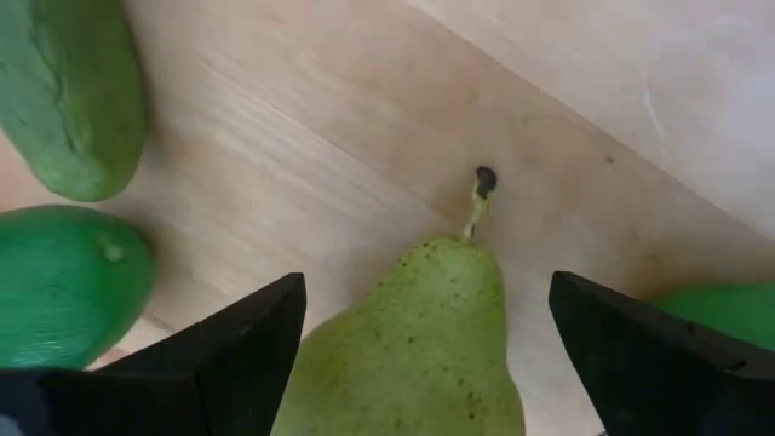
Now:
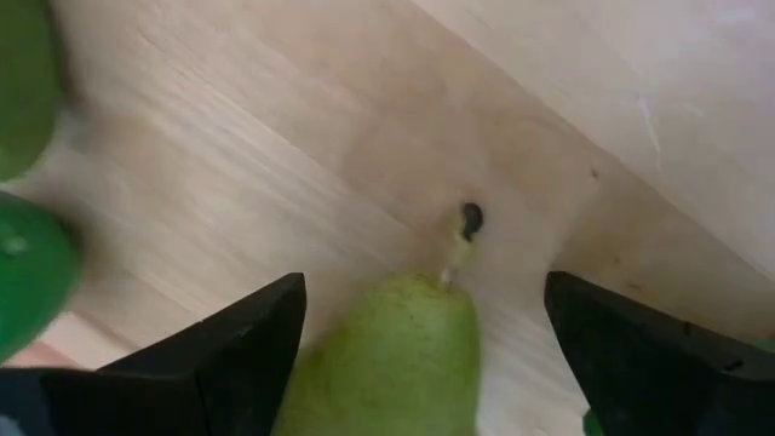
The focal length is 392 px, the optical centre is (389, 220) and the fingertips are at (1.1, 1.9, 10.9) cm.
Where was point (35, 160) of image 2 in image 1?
[127, 184]
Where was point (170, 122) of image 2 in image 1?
[233, 139]
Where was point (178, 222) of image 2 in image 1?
[238, 226]
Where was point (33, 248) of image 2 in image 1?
[125, 255]
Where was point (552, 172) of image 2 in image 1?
[571, 159]
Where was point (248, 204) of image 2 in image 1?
[304, 206]
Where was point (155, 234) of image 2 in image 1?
[216, 238]
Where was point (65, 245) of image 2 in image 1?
[146, 252]
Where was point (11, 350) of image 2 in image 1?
[102, 350]
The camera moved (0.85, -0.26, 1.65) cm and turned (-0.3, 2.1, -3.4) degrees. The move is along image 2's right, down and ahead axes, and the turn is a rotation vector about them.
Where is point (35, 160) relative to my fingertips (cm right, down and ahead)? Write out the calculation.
Same point in image 1: (127, 184)
Lens distortion: small
Corrected for the turn = (127, 184) rotated by (0.3, -2.1, 3.4) degrees = (108, 165)
Shift in x = 108 - 35 = 73 px
Pixels from centre = 108 - 389 = -281 px
Depth = (focal length * move right - pixels from centre * move ahead) / shift = (392 * 0.85 - (-281) * 1.65) / 73 = (333.2 - (-463.65)) / 73 = 796.85 / 73 = 10.9 cm
Right of the camera ≈ -10.0 cm
Down from the camera ≈ -1.7 cm
Offset = (right, down, depth) - fingertips = (-10.0, -1.7, 10.9) - (1.1, 1.9, 10.9) = (-11.1, -3.6, 0.0) cm
Would the fingertips close on that exact spot? no
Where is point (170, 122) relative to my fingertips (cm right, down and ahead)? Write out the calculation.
Same point in image 1: (233, 139)
Lens distortion: small
Corrected for the turn = (233, 139) rotated by (0.3, -2.1, 3.4) degrees = (221, 126)
Shift in x = 221 - 170 = 51 px
Pixels from centre = 221 - 389 = -168 px
Depth = (focal length * move right - pixels from centre * move ahead) / shift = (392 * 0.85 - (-168) * 1.65) / 51 = (333.2 - (-277.2)) / 51 = 610.4 / 51 = 12.0 cm
Right of the camera = (x - centre x) * depth / focal length = (170 - 389) * 12.0 / 392 = -6.7 cm
Down from the camera = (y - centre y) * depth / focal length = (122 - 220) * 12.0 / 392 = -3.0 cm
Offset = (right, down, depth) - fingertips = (-6.7, -3.0, 12.0) - (1.1, 1.9, 10.9) = (-7.8, -4.9, 1.1) cm
Would the fingertips close on that exact spot? no
